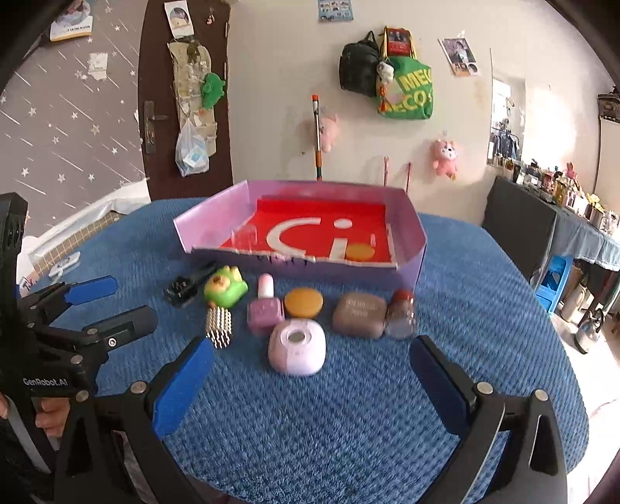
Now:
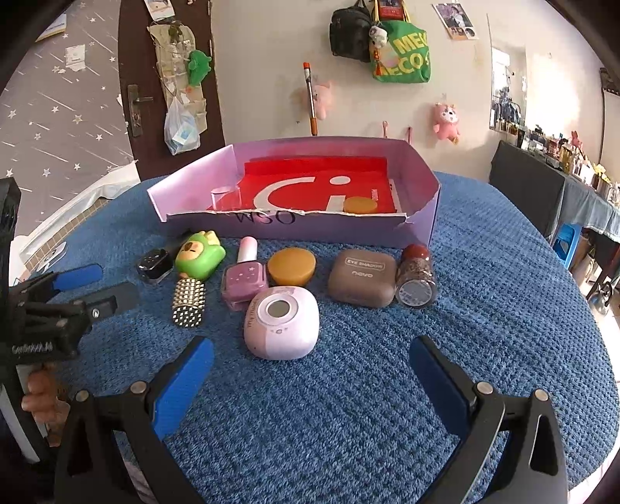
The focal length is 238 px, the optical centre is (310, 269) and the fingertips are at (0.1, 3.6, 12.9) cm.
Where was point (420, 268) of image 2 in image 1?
[405, 309]
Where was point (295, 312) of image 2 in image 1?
[309, 340]
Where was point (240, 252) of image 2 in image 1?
[259, 287]
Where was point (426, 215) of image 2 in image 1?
[414, 265]
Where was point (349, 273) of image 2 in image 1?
[349, 312]
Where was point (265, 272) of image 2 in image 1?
[282, 307]
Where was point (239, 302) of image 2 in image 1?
[262, 329]
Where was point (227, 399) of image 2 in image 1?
[253, 404]
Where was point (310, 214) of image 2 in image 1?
[319, 261]
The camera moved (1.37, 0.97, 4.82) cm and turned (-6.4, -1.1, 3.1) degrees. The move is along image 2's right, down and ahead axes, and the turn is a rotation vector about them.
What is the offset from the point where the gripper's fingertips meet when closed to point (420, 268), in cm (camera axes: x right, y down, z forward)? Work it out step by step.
Match in image 1: (405, 309)
Lens distortion: small
With the camera's turn undone = (405, 309) rotated by (6.4, 1.1, -3.1) degrees = (411, 277)
Disparity in x = 411 - 420 = -9 px, too small to triangulate
Depth ≈ 15.5 cm
Right of the camera ≈ 7.7 cm
Down from the camera ≈ -0.1 cm
Offset = (right, down, depth) - fingertips = (7.7, -0.1, 15.5) - (0.1, 3.6, 12.9) = (7.6, -3.7, 2.6) cm
Is that point where the fingertips would close? no
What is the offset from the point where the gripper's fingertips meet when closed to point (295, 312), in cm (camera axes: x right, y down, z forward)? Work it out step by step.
Match in image 1: (309, 340)
Lens distortion: small
With the camera's turn undone = (309, 340) rotated by (6.4, 1.1, -3.1) degrees = (317, 312)
Disparity in x = 317 - 295 = 22 px
Pixels from centre = 317 - 310 = 7 px
Depth = (focal length * move right - pixels from centre * move ahead) / disparity = (238 * 1.37 - 7 * 4.82) / 22 = (326.06 - 33.74) / 22 = 292.32 / 22 = 13.3 cm
Right of the camera = (x - centre x) * depth / focal length = (295 - 310) * 13.3 / 238 = -0.8 cm
Down from the camera = (y - centre y) * depth / focal length = (312 - 269) * 13.3 / 238 = 2.4 cm
Offset = (right, down, depth) - fingertips = (-0.8, 2.4, 13.3) - (0.1, 3.6, 12.9) = (-0.9, -1.2, 0.4) cm
Is that point where the fingertips would close? maybe
